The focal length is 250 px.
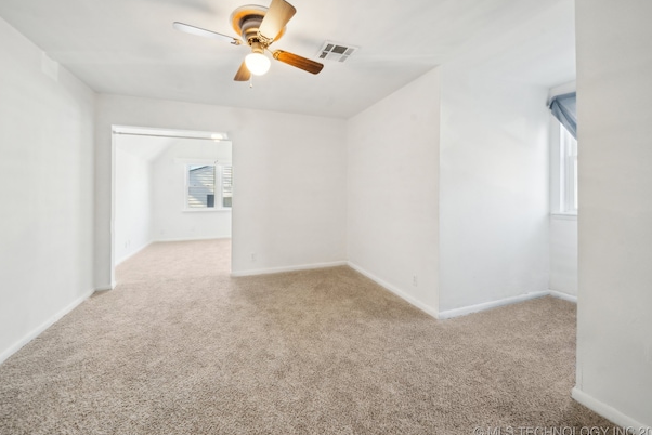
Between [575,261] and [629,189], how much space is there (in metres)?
2.18

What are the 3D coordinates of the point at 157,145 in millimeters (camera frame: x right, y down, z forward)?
(-3667, -1564, 5392)

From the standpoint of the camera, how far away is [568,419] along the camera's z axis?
135 centimetres

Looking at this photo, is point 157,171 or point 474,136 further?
point 157,171

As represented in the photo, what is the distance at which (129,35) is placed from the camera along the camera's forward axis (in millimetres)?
1934

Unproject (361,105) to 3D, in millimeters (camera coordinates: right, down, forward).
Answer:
(493, -1588, 3539)

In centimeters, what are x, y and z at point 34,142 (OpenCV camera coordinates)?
(-248, -64, 210)

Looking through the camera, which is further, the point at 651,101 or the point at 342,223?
the point at 342,223

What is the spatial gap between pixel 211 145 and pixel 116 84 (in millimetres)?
3848

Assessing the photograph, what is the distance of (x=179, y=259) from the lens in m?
4.72

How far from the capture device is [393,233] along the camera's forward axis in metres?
3.15

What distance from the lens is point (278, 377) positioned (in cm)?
166

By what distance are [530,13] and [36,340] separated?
177 inches

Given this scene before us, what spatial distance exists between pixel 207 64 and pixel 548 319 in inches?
162

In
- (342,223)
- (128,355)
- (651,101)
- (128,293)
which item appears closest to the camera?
(651,101)

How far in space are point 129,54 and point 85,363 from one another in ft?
8.34

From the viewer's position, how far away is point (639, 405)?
1248 millimetres

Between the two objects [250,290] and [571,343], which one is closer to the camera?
[571,343]

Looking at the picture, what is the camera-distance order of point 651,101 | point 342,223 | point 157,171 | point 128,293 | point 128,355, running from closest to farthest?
1. point 651,101
2. point 128,355
3. point 128,293
4. point 342,223
5. point 157,171

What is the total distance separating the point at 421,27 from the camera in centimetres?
185

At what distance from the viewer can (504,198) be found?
2744mm

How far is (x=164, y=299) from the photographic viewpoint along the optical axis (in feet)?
9.55

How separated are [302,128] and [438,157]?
232 centimetres
